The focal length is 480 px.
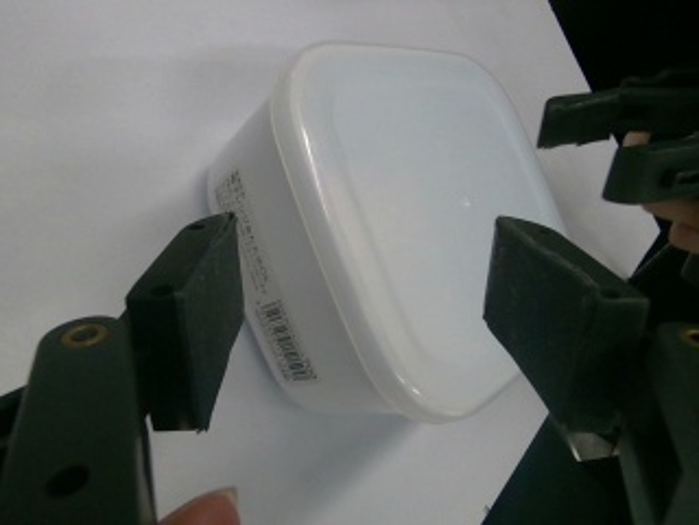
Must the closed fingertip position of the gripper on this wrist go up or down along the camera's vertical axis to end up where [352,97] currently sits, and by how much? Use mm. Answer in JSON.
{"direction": "up", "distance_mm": 43}

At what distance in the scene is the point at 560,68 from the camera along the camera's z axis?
0.46 m

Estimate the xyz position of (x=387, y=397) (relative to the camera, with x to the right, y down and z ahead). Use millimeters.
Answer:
(10, 34, 121)

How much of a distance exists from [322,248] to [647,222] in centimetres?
49.3

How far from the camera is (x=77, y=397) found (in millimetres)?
56

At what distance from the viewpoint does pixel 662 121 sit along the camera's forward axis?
0.24 m

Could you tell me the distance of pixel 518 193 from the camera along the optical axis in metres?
0.19

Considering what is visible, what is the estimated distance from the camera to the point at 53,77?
0.477 ft

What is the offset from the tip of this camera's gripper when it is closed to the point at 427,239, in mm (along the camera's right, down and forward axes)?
(21, -2, 32)

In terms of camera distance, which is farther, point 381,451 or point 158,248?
point 381,451

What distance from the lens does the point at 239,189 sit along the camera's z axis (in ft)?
0.47

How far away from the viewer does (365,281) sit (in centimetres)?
11.9

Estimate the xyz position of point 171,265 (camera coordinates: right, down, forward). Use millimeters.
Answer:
(-31, 1, 81)

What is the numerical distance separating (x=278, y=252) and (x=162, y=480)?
0.241ft

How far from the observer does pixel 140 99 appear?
0.16m

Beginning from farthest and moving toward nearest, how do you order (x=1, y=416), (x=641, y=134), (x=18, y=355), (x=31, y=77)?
1. (x=641, y=134)
2. (x=31, y=77)
3. (x=18, y=355)
4. (x=1, y=416)

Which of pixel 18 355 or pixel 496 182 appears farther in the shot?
pixel 496 182

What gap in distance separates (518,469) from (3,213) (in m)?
0.25

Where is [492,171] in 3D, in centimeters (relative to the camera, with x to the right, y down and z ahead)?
(5.3, -3.4, 17.9)

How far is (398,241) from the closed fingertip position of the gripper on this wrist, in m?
0.03

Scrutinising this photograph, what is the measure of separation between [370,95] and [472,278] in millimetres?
65

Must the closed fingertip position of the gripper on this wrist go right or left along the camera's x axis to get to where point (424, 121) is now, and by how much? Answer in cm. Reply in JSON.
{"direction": "right", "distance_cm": 2.3}

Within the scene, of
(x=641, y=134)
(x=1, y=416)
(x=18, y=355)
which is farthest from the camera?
(x=641, y=134)

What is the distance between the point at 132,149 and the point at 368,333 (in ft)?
0.34

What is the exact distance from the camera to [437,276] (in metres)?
0.14

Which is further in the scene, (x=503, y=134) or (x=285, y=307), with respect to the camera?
(x=503, y=134)

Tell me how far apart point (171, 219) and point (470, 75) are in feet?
0.41
